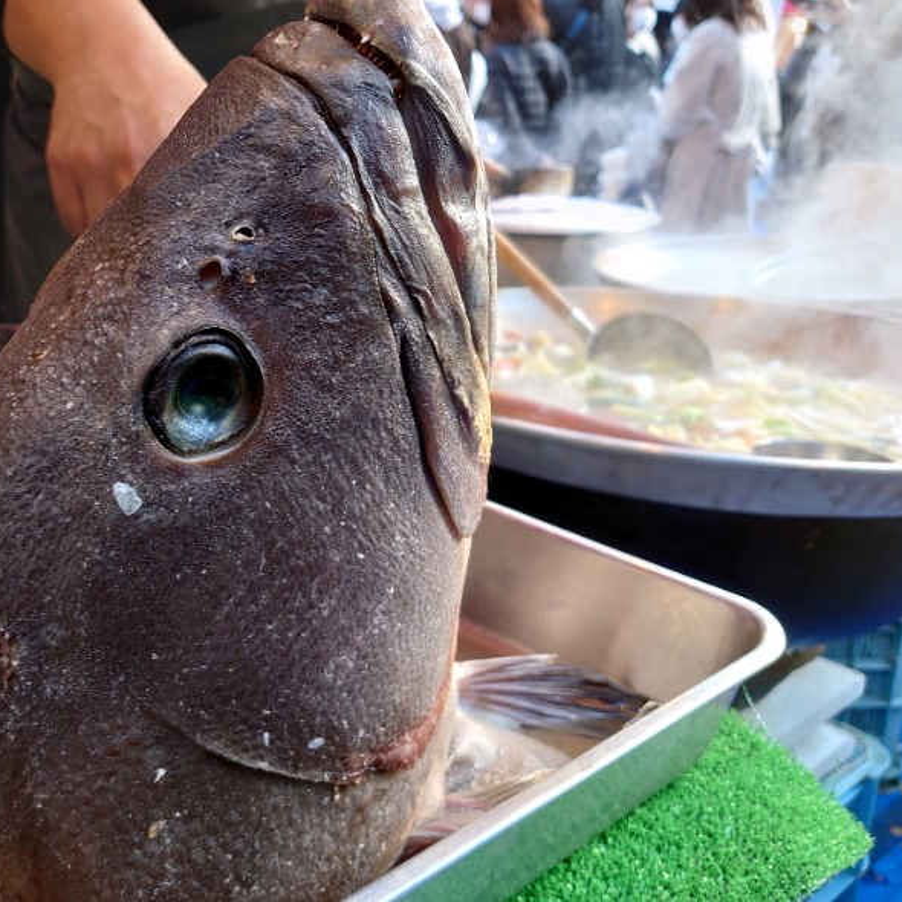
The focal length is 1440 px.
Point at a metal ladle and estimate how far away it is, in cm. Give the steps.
Position in the image: (616, 332)
Endpoints: (496, 251), (708, 373)
Apparent size = √((708 − 496)² + (373 − 251)²) = 245 px
Physical size ≈ 27.1 cm
Depth = focal length × physical size / apparent size = 1440 × 27.1 / 245 = 159.3 cm
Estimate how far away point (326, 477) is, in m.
0.777
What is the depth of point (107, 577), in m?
0.764
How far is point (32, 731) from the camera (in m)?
0.771
